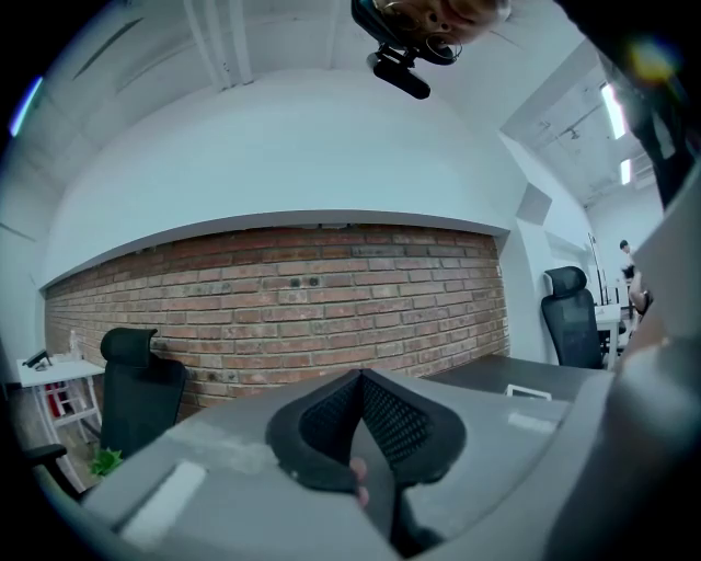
Could you check if the spot at column 418, row 228 is closer to the camera than 0.3m? Yes or no?
No.

Could you check if the spot at column 259, row 198 is closer to the camera than 0.2m? Yes or no?
No.

Could you check if the spot at column 467, row 237 is closer to the camera than 0.6m? Yes or no?
No.

Could you check if the spot at column 294, row 185 is closer to the camera than 0.4m? Yes or no?
No.

Could you check if the spot at column 482, row 348 is closer to the camera than 0.3m? Yes or no?
No.

Could you check if the spot at column 220, row 380 is closer to the camera than 1.1m? Yes or no?
Yes.

Tell me how far it is between the spot at column 467, row 237 and the spot at column 418, row 228. Give it in metres.
0.312m.

Along the viewing direction, how far away is the spot at column 505, row 263? Give it in metres.
0.751m.

